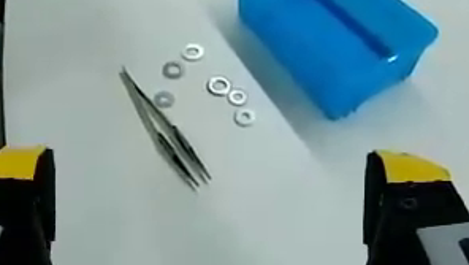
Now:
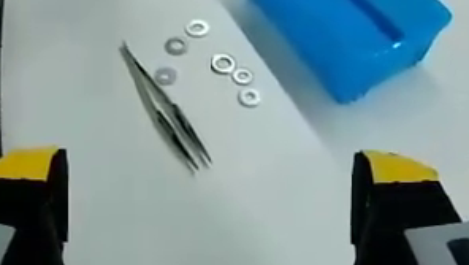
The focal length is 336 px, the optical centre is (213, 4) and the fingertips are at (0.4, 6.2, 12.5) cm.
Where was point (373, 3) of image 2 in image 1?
[362, 23]
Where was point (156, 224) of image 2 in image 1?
[159, 239]
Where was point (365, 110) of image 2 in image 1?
[356, 125]
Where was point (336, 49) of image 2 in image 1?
[327, 70]
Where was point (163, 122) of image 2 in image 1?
[164, 143]
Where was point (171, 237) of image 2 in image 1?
[174, 251]
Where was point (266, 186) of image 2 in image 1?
[263, 201]
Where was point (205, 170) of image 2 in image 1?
[205, 187]
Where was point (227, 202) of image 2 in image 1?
[224, 217]
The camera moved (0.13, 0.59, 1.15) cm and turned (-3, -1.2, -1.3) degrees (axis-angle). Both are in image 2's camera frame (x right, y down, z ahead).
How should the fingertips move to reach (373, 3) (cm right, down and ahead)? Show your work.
In image 1: (362, 23)
Lens distortion: too large to triangulate
Depth by eye ~ 31.0 cm
Right of the camera ~ 16.1 cm
Down from the camera ~ -0.1 cm
Offset = (right, down, depth) - fingertips = (16.1, -0.1, 31.0) - (0.4, 6.2, 12.5) = (15.7, -6.3, 18.5) cm
Between the fingers? no
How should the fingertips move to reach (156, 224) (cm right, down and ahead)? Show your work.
In image 1: (159, 239)
Lens distortion: too large to triangulate
Depth by eye ~ 15.8 cm
Right of the camera ~ -3.2 cm
Down from the camera ~ 12.4 cm
Offset = (right, down, depth) - fingertips = (-3.2, 12.4, 15.8) - (0.4, 6.2, 12.5) = (-3.6, 6.2, 3.3) cm
Between the fingers? no
